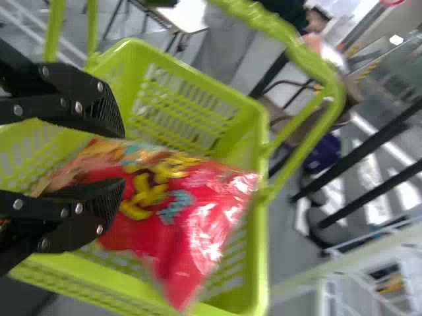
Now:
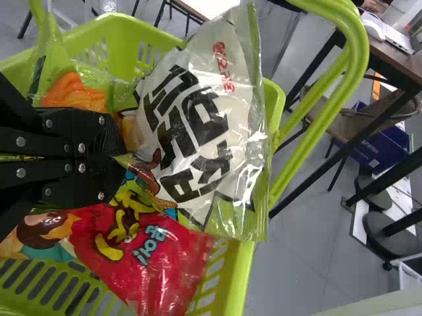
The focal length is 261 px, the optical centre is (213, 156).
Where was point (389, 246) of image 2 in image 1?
[325, 236]
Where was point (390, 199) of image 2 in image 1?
[327, 196]
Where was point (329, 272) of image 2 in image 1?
[276, 262]
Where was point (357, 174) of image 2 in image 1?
[301, 174]
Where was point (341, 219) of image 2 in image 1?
[286, 214]
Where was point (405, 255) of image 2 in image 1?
[337, 244]
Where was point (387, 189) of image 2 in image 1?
[324, 188]
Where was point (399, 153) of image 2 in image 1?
[334, 155]
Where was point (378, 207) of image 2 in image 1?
[316, 203]
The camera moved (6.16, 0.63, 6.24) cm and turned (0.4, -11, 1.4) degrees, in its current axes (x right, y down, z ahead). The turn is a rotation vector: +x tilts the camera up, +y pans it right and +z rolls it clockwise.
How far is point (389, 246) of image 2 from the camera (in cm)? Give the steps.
Match in image 1: (325, 236)
Lens distortion: small
Corrected for the turn = (325, 236) rotated by (-0.4, 11, -1.4) degrees = (393, 243)
Disparity in x = 393 - 389 = 4 px, too small to triangulate
Depth by eye: about 163.5 cm
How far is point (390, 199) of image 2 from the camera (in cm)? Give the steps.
Match in image 1: (327, 196)
Lens distortion: small
Corrected for the turn = (327, 196) rotated by (-0.4, 11, -1.4) degrees = (394, 199)
Disparity in x = 394 - 390 = 4 px, too small to triangulate
Depth by eye: about 200.0 cm
